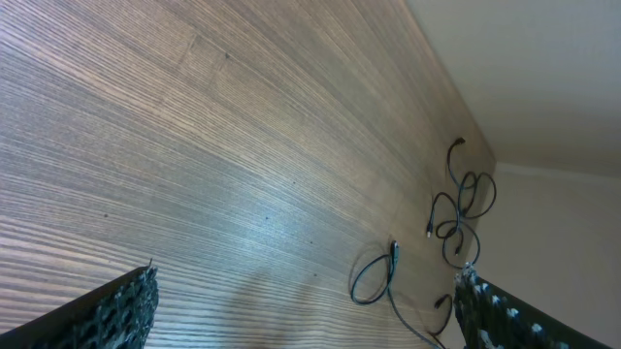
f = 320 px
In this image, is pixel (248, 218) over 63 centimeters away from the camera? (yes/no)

No

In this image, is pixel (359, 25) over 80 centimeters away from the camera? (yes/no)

No

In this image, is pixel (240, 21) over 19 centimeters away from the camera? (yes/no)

Yes

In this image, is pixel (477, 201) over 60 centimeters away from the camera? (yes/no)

Yes

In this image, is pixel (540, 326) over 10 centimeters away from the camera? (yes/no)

No

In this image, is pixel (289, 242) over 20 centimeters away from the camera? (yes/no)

Yes

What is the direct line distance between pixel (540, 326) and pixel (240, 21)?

Approximately 36.8 centimeters

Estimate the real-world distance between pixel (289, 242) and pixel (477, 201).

Approximately 69.8 centimeters

